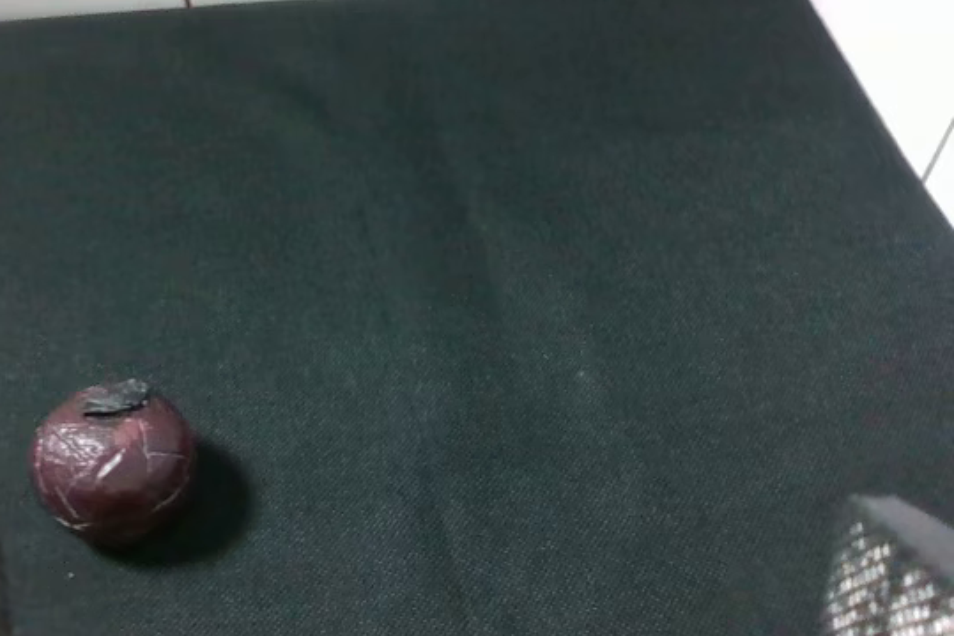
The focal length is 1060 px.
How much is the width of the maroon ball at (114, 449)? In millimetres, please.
Roughly 56 mm.
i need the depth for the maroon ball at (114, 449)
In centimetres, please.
Roughly 37.9 cm.
